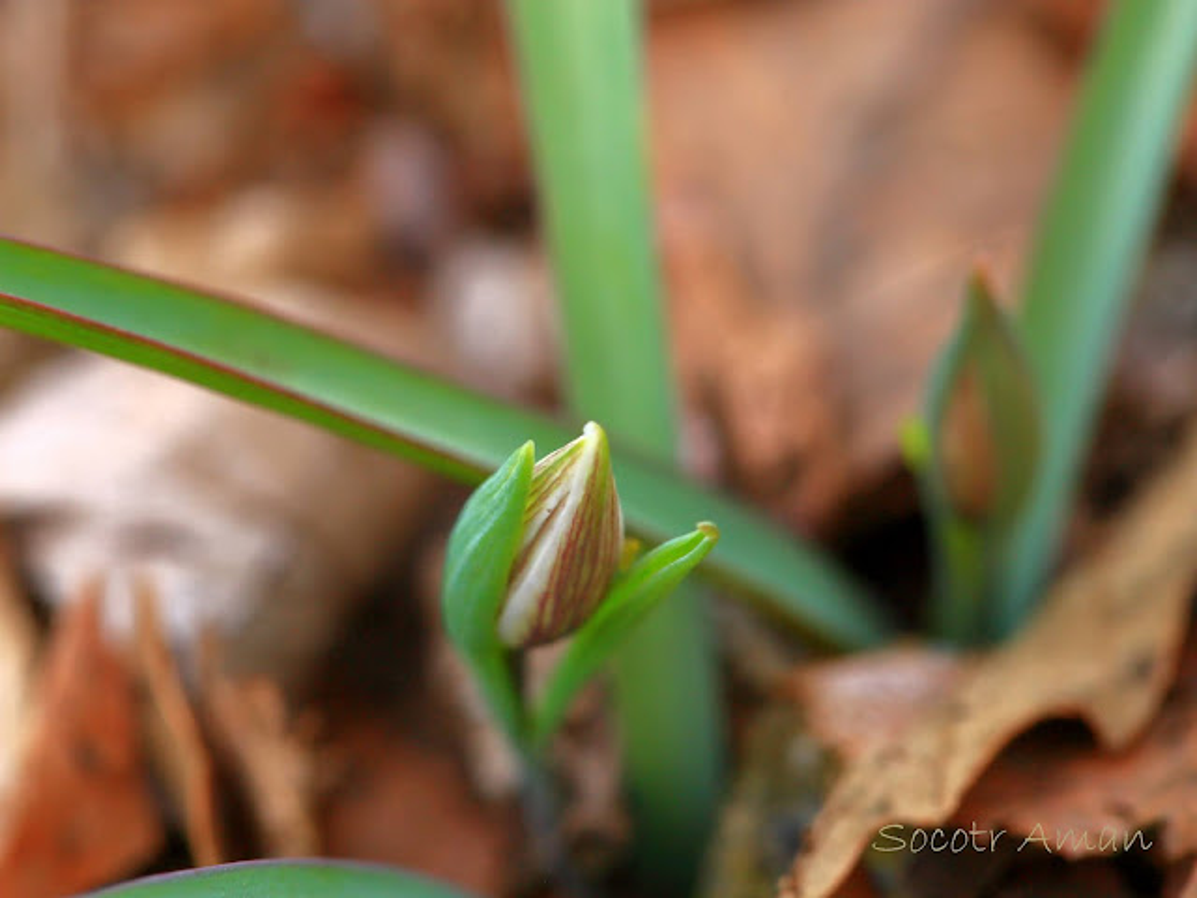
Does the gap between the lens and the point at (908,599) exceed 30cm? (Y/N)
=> N
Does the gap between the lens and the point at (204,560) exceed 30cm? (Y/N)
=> N
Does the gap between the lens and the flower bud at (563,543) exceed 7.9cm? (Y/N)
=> Y
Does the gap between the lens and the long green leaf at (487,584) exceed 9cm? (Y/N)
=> Y
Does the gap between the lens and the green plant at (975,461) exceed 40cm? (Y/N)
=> N
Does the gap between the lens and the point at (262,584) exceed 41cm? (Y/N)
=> N
